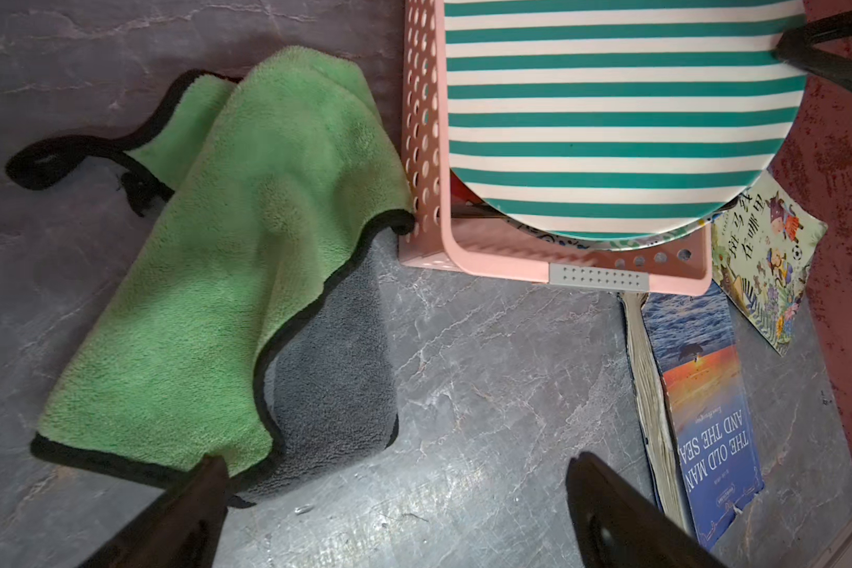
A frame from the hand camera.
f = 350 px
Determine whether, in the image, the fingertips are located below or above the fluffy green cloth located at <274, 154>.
Below.
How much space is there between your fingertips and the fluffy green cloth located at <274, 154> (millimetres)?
168 millimetres.
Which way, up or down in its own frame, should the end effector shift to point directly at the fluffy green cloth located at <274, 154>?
Up.
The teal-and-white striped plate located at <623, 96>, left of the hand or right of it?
Right.
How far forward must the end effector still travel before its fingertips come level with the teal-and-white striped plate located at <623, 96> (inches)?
7.8 inches.
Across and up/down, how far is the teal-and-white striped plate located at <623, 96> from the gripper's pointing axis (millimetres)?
Right: 151 millimetres, up: 80 millimetres.
